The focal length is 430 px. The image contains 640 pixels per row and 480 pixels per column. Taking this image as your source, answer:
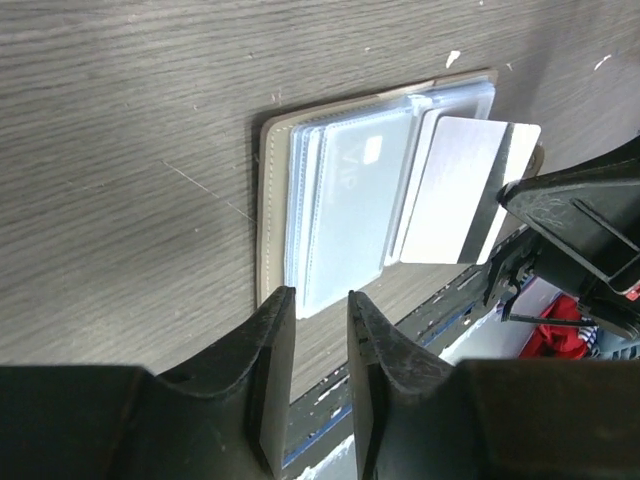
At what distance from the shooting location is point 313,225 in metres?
0.176

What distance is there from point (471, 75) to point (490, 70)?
1.8cm

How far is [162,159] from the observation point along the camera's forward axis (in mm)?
131

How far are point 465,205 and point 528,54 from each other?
0.109m

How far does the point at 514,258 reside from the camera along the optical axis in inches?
16.81

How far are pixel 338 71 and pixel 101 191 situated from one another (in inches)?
3.69

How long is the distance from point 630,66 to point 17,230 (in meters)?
0.514

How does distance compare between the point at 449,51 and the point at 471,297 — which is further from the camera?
the point at 471,297

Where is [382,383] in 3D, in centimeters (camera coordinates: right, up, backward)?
(1.0, -2.3, -6.8)

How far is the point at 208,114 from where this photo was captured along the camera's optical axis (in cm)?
13.5

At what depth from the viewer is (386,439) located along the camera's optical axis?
0.061m

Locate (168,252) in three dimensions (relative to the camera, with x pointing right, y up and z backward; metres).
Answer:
(-0.052, -0.004, -0.150)

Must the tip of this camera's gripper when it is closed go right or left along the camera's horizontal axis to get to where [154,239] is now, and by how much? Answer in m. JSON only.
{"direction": "left", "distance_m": 0.054}

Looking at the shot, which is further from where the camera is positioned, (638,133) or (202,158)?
(638,133)

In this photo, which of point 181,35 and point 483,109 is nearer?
point 181,35

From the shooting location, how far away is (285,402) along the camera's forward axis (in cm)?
12.2

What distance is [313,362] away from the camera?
0.264 meters

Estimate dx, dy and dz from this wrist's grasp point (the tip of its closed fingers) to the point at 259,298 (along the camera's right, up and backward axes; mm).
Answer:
(-26, -7, -43)

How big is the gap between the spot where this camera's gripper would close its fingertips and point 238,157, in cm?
5.5

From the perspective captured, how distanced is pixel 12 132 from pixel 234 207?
7.3 cm

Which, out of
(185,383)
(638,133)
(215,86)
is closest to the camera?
(185,383)

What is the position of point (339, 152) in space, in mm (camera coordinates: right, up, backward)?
(7, 33, -164)

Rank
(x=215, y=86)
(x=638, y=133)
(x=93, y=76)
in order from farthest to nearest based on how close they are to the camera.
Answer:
(x=638, y=133), (x=215, y=86), (x=93, y=76)

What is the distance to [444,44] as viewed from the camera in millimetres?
198

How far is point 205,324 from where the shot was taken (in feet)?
0.594

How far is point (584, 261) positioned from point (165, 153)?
0.230 meters

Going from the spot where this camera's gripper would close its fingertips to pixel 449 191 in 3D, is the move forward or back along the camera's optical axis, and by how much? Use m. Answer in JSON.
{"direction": "forward", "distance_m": 0.075}
